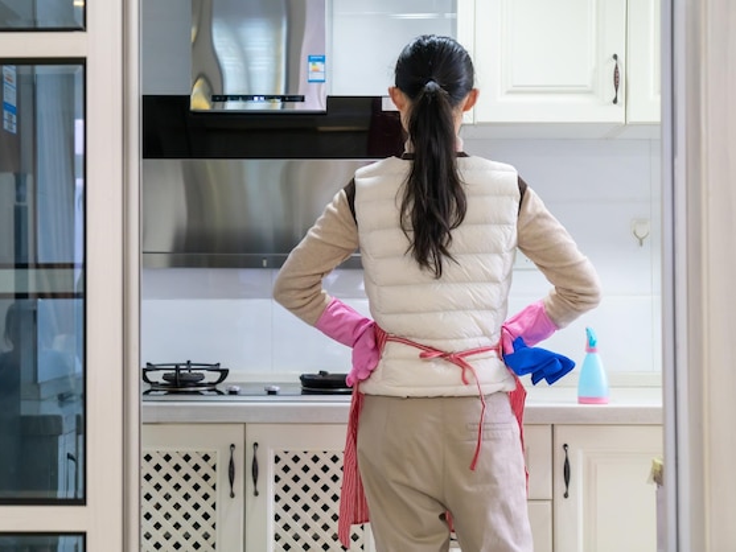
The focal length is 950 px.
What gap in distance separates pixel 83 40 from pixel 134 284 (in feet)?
1.13

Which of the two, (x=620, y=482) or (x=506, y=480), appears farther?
(x=620, y=482)

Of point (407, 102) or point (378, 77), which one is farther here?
point (378, 77)

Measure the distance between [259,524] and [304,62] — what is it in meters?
1.32

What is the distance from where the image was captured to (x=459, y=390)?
1663 millimetres

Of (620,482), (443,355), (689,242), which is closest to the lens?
(689,242)

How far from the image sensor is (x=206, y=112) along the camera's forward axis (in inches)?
110

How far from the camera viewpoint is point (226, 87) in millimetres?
2770

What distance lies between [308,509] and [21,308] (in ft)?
4.72

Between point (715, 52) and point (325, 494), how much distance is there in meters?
1.75

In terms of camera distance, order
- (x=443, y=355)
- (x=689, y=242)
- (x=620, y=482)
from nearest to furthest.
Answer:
(x=689, y=242) → (x=443, y=355) → (x=620, y=482)

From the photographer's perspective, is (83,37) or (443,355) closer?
(83,37)

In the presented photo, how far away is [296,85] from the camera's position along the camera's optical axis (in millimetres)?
2771

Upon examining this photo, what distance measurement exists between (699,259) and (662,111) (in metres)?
0.22

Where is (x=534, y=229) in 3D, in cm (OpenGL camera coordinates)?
(31, 9, -176)

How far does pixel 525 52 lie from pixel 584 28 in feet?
0.60

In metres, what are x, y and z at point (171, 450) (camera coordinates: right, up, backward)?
(-0.54, -0.48, -2.59)

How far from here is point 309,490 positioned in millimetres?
2611

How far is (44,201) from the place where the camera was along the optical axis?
134 cm

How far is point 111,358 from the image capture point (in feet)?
4.30

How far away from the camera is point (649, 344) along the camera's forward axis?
3.08 meters

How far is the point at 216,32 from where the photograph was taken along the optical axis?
2795mm

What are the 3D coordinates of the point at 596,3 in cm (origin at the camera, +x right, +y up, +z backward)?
(66, 78, -275)
